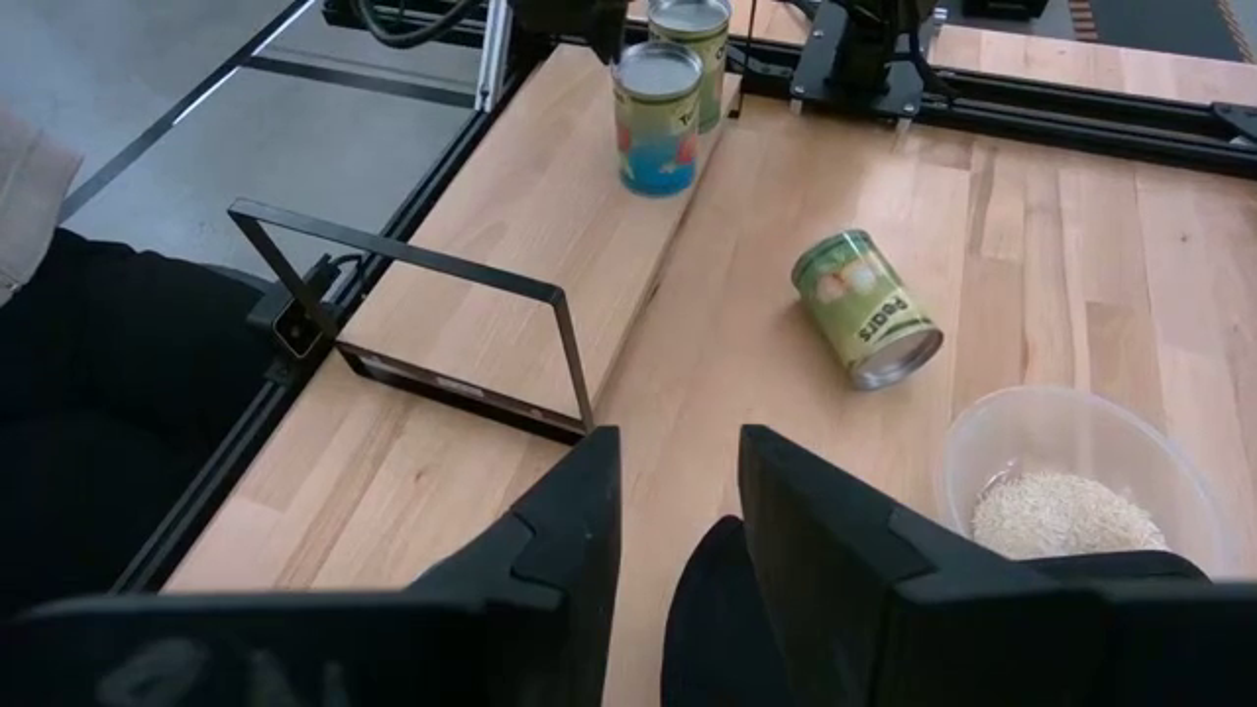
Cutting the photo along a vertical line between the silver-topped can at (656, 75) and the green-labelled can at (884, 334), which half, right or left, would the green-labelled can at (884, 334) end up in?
right
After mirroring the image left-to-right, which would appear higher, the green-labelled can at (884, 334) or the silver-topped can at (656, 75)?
the silver-topped can
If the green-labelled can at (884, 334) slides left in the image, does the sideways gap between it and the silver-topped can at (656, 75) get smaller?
yes
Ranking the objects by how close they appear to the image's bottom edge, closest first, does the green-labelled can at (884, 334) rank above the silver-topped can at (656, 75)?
yes
